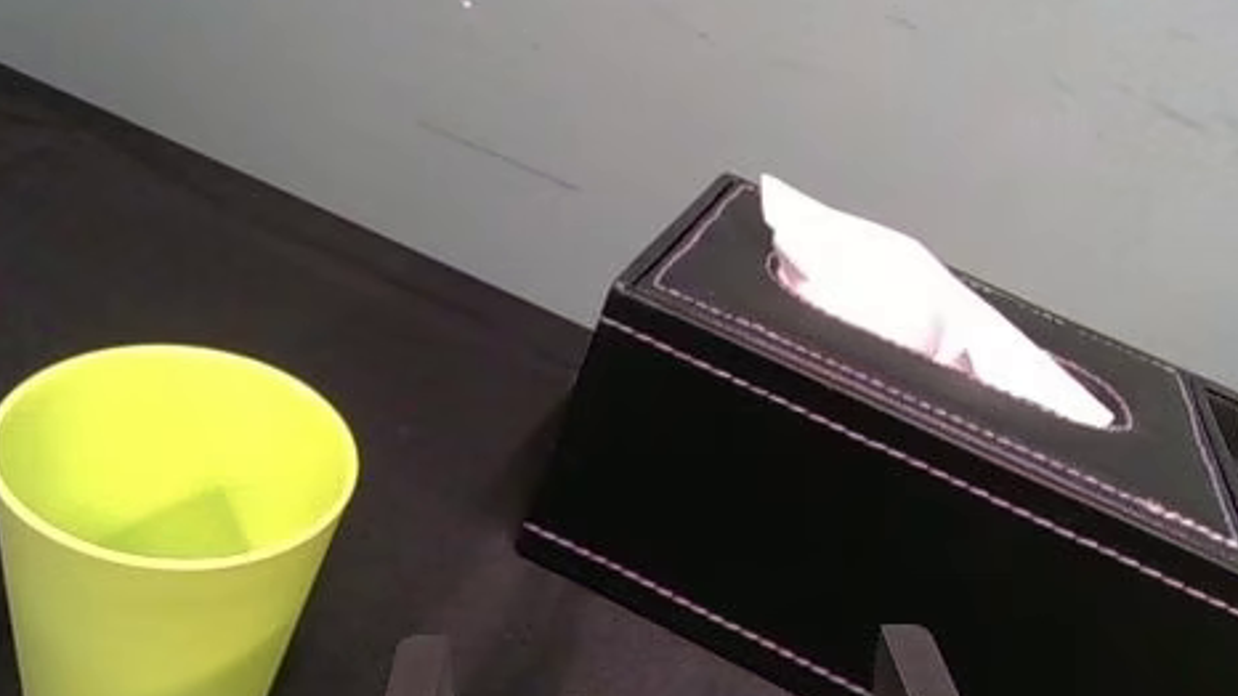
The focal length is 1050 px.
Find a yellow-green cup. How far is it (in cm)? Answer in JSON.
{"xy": [171, 479], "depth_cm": 22.5}
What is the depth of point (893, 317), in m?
0.299
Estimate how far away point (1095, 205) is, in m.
0.603
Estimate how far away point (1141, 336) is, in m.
0.623
